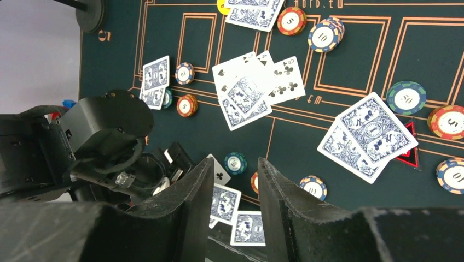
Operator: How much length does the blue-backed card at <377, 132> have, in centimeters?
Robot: 8.7 centimeters.
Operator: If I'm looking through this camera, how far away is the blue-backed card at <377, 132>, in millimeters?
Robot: 321 millimeters.
